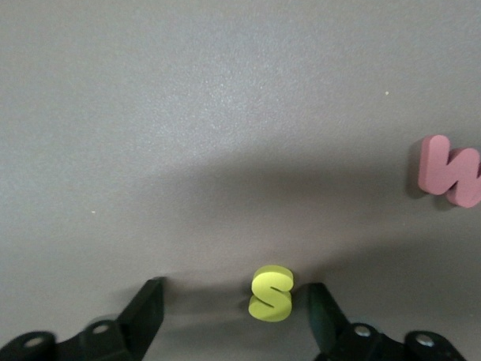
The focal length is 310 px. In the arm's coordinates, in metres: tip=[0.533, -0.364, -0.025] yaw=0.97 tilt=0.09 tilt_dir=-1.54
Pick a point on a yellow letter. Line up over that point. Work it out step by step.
Yellow letter: pixel (272, 280)
Spot straight below the gripper: (235, 290)
Gap right in the image ≈ 0.020 m
Gap up in the image ≈ 0.016 m
Image right, in the arm's axes = (cos(yaw), sin(yaw)) = (cos(0.97), sin(0.97)) = (0.565, 0.825)
Image up, in the arm's axes = (-sin(yaw), cos(yaw)) = (-0.825, 0.565)
Move = gap right × image right + gap up × image up = 0.020 × (0.565, 0.825) + 0.016 × (-0.825, 0.565) = (-0.002, 0.026) m
New position = tip + move = (0.533, -0.364) + (-0.002, 0.026) = (0.531, -0.338) m
Distance to move = √((-0.002)² + 0.026²) = 0.026 m
Lined up before moving (within 0.02 m)? 0.026 ≥ 0.02, so no
